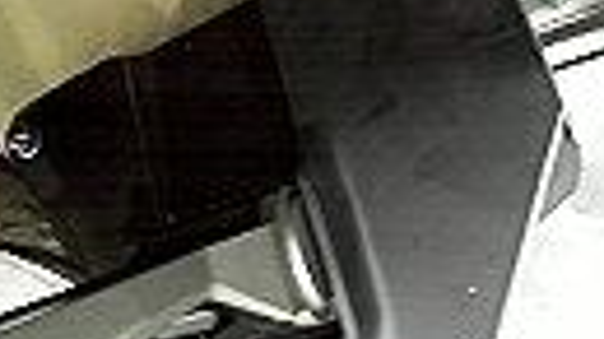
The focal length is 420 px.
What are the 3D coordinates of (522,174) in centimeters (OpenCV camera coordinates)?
(18.5, 0.4, 36.2)

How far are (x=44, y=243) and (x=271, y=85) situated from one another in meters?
0.25

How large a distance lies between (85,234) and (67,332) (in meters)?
0.40

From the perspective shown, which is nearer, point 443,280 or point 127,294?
point 127,294

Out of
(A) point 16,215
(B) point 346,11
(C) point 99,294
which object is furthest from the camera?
(B) point 346,11

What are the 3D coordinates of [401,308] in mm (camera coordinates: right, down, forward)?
(88, 124, 378)

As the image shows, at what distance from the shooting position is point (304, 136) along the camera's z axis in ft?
1.37

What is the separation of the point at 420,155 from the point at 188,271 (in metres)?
0.24

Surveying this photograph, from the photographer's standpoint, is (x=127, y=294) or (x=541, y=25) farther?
(x=541, y=25)

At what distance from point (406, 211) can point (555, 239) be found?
38.8 centimetres

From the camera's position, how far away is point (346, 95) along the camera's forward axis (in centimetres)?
41.0

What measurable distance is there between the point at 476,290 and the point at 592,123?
16.76 inches

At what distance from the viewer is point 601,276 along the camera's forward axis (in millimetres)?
621

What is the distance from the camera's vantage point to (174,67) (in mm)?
487

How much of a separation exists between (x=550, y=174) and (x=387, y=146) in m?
0.14

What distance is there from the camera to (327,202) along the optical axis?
40.2 centimetres

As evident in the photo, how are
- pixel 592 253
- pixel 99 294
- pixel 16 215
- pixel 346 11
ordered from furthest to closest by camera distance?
pixel 592 253
pixel 346 11
pixel 16 215
pixel 99 294

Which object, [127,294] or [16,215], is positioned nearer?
[127,294]

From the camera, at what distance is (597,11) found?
60.1 centimetres

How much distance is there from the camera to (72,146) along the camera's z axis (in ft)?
1.72

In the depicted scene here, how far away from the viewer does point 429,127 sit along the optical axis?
38.6 cm

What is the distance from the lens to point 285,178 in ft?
1.38

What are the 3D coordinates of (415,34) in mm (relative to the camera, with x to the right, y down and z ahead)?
(105, -126, 397)
